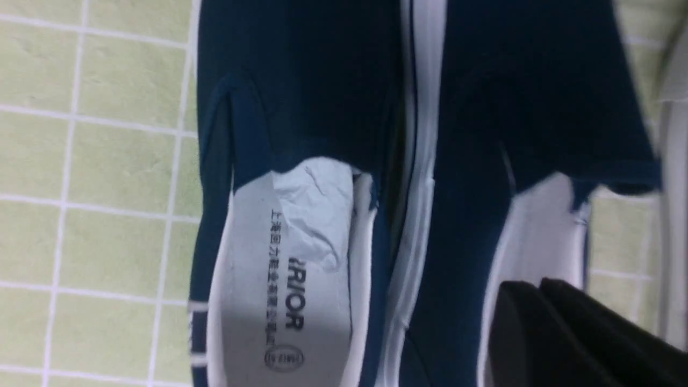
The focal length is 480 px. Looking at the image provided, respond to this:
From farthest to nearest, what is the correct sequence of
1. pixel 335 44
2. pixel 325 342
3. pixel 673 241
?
pixel 673 241 → pixel 325 342 → pixel 335 44

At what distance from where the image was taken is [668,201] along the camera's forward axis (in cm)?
24.6

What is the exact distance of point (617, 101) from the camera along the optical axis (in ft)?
0.526

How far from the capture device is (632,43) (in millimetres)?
252

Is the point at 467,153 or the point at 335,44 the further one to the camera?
the point at 467,153

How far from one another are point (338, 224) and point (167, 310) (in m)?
0.095

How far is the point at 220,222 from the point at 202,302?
29 millimetres

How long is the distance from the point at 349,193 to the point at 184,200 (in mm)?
84

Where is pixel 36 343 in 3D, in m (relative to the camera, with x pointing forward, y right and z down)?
(0.227, -0.144, 0.067)

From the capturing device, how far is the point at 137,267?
0.754 ft

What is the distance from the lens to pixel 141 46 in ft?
0.739

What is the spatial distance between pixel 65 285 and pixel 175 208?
2.42 inches

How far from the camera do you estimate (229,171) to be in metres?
0.175

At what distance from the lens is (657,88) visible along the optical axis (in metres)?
0.248

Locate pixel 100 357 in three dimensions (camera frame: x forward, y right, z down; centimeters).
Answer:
(23.1, -11.6, 7.5)

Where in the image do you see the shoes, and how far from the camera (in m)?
[300,108], 0.159 m

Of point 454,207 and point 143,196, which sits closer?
point 454,207

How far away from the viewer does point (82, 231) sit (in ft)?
0.743
